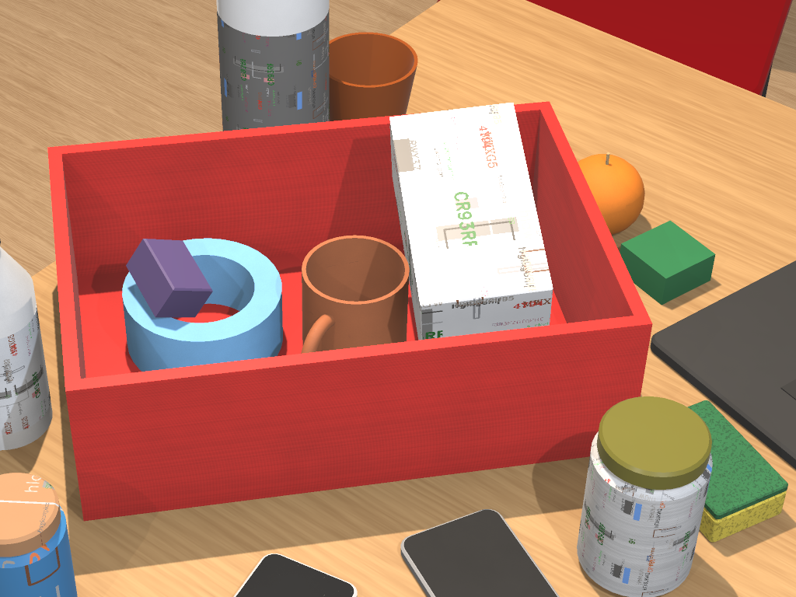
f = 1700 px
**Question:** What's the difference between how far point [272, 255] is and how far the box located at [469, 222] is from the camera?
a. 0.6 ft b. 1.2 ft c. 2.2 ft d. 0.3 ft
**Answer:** a. 0.6 ft

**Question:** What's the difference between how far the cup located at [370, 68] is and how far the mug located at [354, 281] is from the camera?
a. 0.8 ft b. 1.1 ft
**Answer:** a. 0.8 ft

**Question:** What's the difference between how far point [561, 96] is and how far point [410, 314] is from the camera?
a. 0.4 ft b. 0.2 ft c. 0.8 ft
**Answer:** c. 0.8 ft

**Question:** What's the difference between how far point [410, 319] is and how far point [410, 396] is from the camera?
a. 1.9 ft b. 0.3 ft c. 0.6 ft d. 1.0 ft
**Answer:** c. 0.6 ft

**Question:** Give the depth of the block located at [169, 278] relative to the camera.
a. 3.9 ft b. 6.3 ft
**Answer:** a. 3.9 ft

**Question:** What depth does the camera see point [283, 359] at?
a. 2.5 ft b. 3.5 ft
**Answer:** b. 3.5 ft

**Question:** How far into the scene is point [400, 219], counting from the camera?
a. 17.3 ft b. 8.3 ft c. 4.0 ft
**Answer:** c. 4.0 ft

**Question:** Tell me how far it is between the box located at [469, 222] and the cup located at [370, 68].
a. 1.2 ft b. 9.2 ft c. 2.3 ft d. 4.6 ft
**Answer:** a. 1.2 ft

